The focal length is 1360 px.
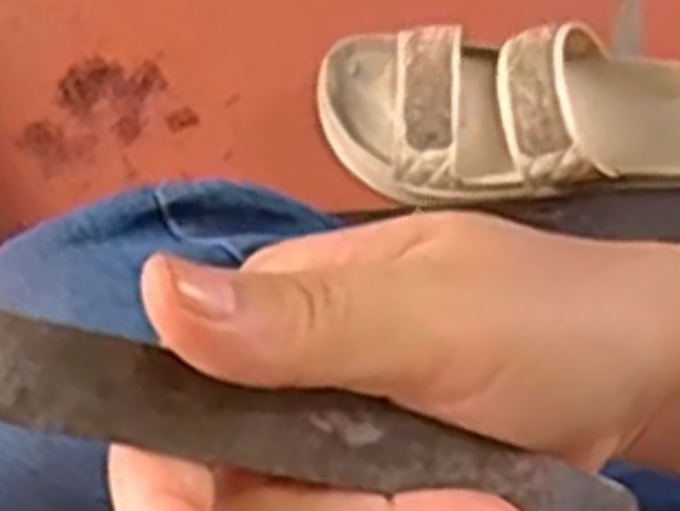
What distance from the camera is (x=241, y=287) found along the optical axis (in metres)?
0.23

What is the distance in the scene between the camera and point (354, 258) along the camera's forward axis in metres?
0.25

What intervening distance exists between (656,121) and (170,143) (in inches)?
10.11

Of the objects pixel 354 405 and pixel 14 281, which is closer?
pixel 354 405

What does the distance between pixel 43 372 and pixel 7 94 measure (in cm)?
56.4

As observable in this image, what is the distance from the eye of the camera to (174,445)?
230 millimetres

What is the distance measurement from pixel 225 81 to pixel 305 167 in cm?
6.8

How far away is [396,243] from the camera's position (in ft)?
0.82

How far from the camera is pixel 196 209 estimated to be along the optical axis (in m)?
0.37

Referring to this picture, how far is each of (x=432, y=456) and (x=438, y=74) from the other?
485mm

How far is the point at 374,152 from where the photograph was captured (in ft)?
2.38

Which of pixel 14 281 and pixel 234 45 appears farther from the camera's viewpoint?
pixel 234 45

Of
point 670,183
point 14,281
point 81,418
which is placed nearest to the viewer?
point 81,418

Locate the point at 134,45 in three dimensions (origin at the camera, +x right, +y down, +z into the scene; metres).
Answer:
(-0.116, -0.118, 0.779)

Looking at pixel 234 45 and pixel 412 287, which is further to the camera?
pixel 234 45

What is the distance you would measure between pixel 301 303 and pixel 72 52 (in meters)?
0.58

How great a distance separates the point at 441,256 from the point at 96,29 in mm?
571

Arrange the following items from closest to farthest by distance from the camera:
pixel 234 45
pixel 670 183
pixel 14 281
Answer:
pixel 14 281, pixel 670 183, pixel 234 45

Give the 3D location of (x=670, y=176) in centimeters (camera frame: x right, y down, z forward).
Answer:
(16.7, -3.9, 70.8)

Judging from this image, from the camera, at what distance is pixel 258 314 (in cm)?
22.6

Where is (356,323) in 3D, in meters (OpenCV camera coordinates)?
(0.003, 0.012, 0.231)

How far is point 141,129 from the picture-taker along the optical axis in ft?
2.47

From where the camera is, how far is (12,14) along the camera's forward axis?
2.566 ft
